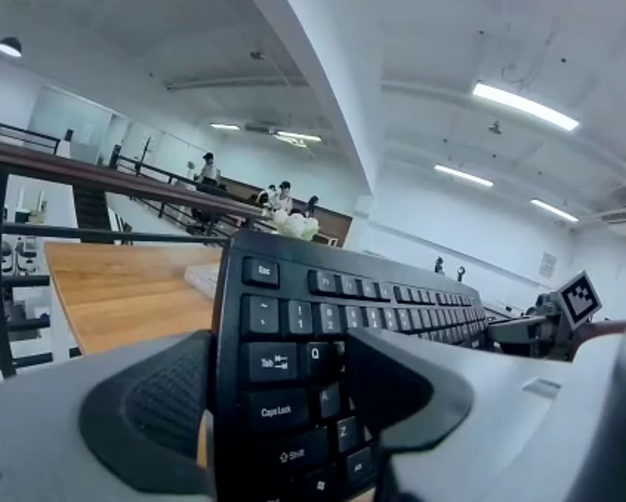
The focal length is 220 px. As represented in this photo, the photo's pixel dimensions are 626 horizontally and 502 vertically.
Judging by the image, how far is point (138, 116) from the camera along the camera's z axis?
388.7 cm

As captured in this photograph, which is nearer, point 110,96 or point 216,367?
point 216,367

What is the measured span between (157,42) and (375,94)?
4205 millimetres

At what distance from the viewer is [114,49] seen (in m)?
2.457

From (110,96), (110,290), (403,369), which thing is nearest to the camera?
(403,369)

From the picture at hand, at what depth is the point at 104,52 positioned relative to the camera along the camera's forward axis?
2335 millimetres

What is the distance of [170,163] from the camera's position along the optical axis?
510.8cm

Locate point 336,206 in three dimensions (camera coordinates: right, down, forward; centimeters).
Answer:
(63.9, -116.1, 582.8)

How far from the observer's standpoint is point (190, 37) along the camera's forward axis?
2.463 meters

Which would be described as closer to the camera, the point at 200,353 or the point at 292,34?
the point at 200,353

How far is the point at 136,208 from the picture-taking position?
3.678 meters

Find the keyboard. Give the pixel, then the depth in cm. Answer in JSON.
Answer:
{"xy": [293, 351], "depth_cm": 10.1}

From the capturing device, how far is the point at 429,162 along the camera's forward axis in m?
4.945

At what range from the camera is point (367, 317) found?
125 mm

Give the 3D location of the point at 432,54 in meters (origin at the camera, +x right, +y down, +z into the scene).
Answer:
(1.653, -2.447, 2.114)

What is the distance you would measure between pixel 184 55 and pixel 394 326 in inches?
215.56

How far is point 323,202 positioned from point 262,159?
2.131 meters

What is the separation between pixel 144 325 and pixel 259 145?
645.9 cm
